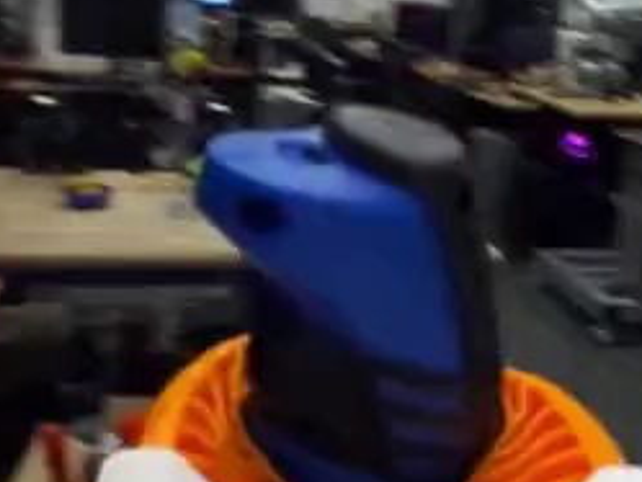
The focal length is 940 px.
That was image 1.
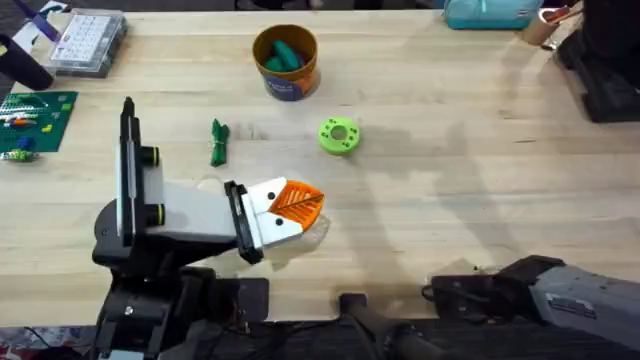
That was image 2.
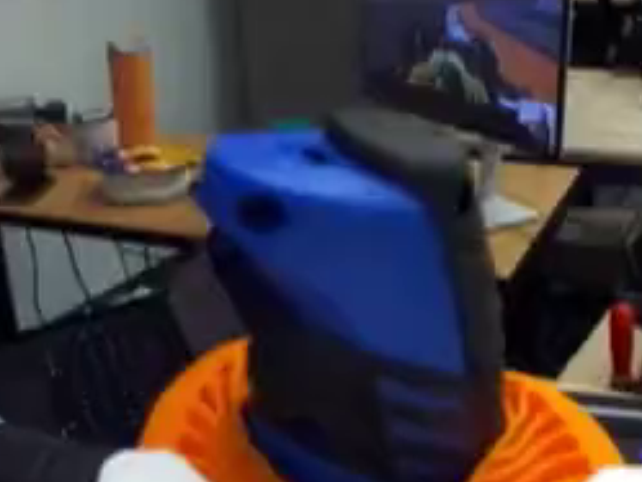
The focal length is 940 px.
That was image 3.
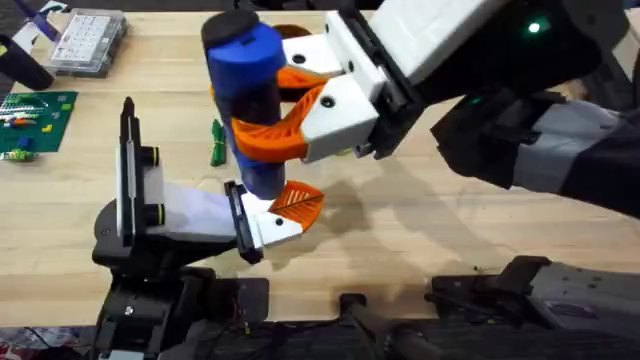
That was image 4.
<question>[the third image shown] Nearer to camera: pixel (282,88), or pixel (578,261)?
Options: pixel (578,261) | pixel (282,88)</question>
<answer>pixel (578,261)</answer>
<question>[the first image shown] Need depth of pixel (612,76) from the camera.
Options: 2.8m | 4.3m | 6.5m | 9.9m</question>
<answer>4.3m</answer>
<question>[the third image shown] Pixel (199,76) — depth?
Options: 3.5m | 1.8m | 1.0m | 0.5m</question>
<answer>3.5m</answer>
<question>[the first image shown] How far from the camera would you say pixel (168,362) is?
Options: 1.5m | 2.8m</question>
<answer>2.8m</answer>
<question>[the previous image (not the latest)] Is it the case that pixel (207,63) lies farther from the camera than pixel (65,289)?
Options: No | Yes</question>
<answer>Yes</answer>
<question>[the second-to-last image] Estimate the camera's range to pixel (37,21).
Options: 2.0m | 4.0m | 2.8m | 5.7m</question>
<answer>2.8m</answer>
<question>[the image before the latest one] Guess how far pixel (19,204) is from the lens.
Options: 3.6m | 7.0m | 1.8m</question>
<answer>1.8m</answer>
